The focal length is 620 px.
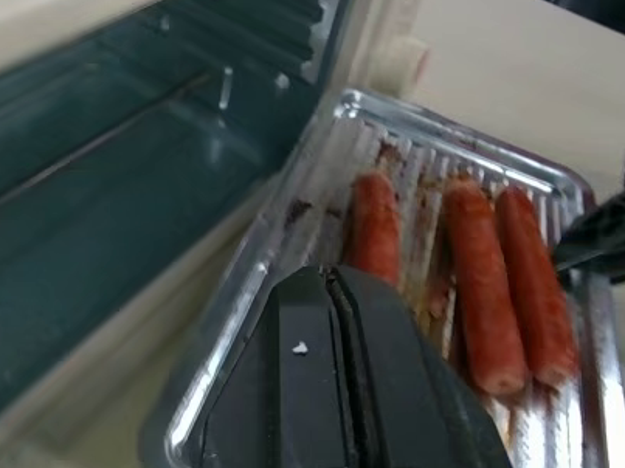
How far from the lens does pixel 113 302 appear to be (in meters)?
0.26

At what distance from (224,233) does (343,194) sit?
60 mm

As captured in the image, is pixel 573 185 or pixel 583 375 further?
pixel 573 185

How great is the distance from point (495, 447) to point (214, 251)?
227 millimetres

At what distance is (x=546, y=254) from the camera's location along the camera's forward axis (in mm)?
244

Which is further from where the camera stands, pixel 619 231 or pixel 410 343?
pixel 619 231

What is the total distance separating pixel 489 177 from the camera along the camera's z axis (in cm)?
29.8

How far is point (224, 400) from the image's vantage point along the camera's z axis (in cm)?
6.7

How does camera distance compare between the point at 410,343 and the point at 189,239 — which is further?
the point at 189,239

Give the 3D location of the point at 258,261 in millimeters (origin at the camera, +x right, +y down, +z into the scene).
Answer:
(-19, 10, 215)

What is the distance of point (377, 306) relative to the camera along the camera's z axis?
79mm

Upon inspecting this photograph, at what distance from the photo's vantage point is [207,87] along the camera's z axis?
0.35m

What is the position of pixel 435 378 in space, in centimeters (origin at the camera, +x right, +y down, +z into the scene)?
(1.4, 1.6, 7.0)

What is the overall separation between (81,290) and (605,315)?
0.696ft

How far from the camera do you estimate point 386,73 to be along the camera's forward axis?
0.33m

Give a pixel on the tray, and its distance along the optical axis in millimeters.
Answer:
[455,285], 243 millimeters

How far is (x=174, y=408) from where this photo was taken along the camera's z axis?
172 millimetres

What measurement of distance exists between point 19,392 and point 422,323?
154 mm
